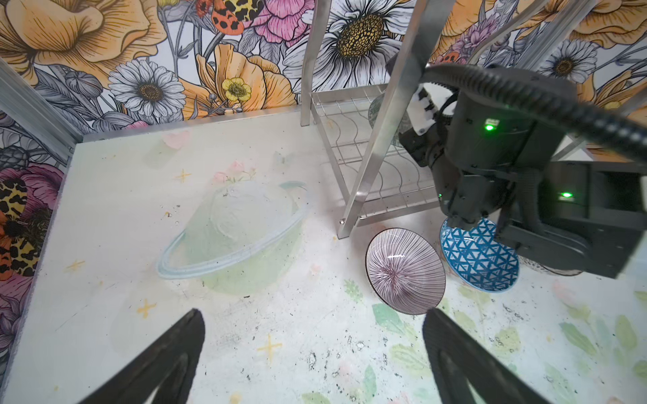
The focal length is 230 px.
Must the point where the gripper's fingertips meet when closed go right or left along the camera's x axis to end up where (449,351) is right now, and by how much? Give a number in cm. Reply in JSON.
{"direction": "right", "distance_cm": 4.9}

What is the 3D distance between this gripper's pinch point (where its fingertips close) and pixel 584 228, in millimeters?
204

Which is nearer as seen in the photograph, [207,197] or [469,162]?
[469,162]

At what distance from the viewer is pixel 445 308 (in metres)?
0.353

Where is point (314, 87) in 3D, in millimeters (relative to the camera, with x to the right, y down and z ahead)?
(-2, -248, 559)

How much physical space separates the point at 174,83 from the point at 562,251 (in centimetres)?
61.2

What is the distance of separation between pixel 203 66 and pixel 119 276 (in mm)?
379

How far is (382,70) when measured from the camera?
1.888 feet

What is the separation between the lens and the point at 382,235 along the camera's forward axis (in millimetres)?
350

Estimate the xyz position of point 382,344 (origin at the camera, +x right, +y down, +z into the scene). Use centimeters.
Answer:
(9.7, 20.1, 32.3)

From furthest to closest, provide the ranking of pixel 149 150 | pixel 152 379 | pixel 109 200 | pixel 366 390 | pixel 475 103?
pixel 149 150 > pixel 109 200 > pixel 366 390 > pixel 475 103 > pixel 152 379

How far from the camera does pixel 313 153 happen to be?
48.7cm

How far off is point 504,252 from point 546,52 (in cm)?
64.6

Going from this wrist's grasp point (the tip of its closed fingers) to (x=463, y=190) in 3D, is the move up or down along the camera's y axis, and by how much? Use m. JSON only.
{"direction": "up", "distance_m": 0.054}

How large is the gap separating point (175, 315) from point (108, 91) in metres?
0.423

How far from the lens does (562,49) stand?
2.020 ft

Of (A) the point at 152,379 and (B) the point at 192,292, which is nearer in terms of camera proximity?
(A) the point at 152,379

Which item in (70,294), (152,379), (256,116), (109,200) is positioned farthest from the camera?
(256,116)

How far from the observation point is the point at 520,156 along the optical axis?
173 mm

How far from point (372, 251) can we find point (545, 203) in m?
0.213

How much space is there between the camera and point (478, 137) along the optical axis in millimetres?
170

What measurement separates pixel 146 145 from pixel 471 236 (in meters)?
0.644

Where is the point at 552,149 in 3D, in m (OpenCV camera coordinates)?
(0.168, -0.030, 0.160)

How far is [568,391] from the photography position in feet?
1.018

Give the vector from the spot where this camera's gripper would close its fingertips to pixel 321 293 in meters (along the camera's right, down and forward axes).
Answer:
(0.010, 0.092, 0.257)

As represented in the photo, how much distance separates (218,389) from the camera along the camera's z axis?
28.7 centimetres

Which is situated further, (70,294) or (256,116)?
(256,116)
